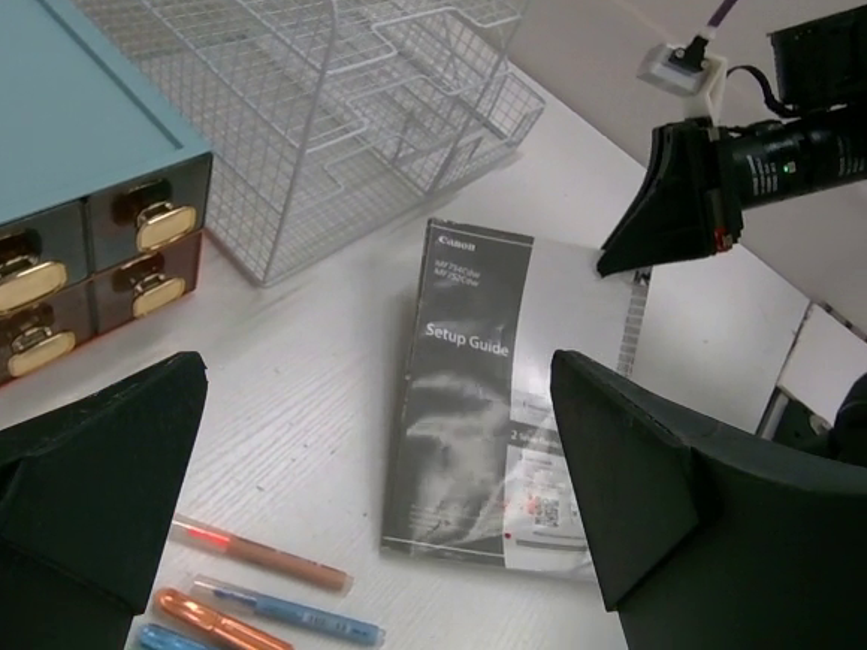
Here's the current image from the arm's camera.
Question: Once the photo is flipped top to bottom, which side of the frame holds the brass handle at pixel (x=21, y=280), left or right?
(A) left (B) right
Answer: A

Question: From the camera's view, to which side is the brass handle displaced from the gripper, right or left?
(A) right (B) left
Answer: B

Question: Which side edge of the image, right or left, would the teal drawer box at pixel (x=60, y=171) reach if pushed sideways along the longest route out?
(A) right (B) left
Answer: A

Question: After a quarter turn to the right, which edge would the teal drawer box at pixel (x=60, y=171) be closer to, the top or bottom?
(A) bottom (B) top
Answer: B

